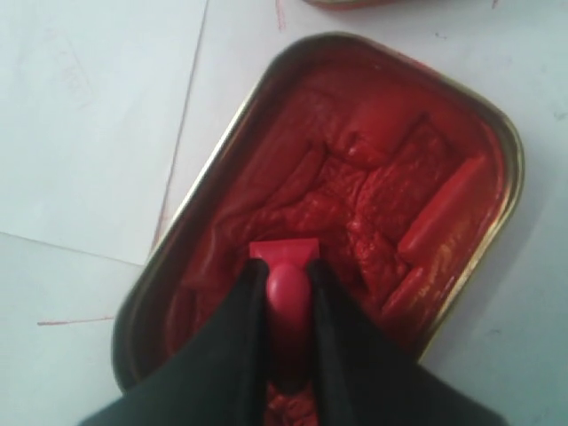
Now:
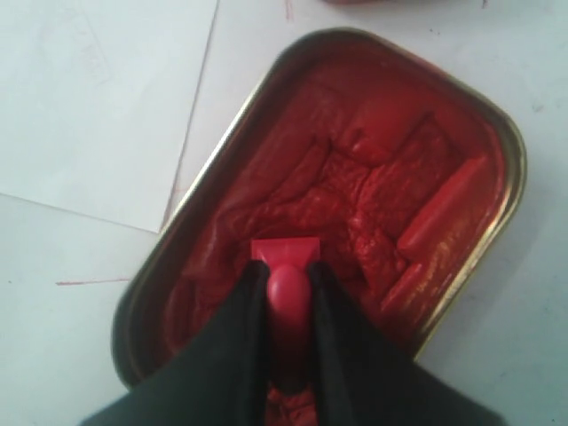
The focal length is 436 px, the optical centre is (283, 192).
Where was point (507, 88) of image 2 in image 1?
[524, 38]
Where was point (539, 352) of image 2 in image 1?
out of view
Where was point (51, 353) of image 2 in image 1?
out of view
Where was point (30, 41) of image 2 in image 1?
out of view
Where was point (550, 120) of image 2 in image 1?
out of view
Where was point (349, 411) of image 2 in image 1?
on the gripper
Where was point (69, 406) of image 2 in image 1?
out of view
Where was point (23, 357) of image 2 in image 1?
out of view
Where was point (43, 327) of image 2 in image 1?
out of view
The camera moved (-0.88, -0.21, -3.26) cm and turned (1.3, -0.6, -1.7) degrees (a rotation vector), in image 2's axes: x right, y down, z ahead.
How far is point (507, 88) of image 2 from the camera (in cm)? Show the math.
Match in image 1: (524, 38)
Lens distortion: small
Without the rotation = (524, 38) rotated by (-1.3, 0.6, 1.7) degrees = (532, 55)
Parallax in y = 55 - 88 = -33 px
Pixels from centre = 55 - 192 = -137 px
Depth = (focal length × move down - pixels from centre × move ahead) / parallax = (436 × (-0.21) - (-137) × (-3.26)) / (-33) = (-91.56 - 446.62) / (-33) = -538.18 / (-33) = 16.3 cm
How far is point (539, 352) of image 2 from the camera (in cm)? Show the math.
Match in image 1: out of view, so can't triangulate
Estimated depth ≈ 15.5 cm
